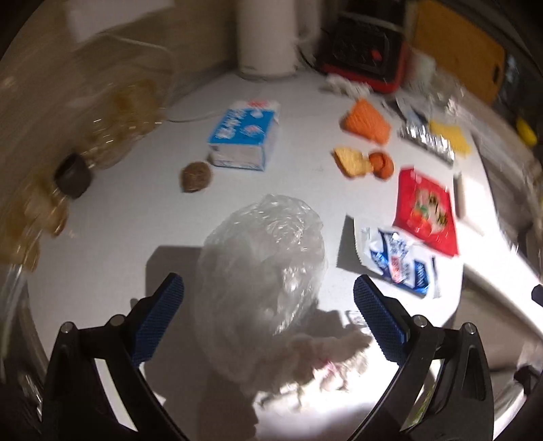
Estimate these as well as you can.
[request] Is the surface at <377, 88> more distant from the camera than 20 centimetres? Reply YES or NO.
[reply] YES
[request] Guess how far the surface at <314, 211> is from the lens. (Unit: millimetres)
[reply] around 209 millimetres
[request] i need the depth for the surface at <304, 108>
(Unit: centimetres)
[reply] around 32.9 centimetres
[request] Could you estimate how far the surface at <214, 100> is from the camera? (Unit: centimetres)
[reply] around 36.0 centimetres
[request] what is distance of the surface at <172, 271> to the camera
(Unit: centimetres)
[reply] around 18.0 centimetres
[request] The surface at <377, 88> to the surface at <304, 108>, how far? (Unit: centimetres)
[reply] around 22.6 centimetres
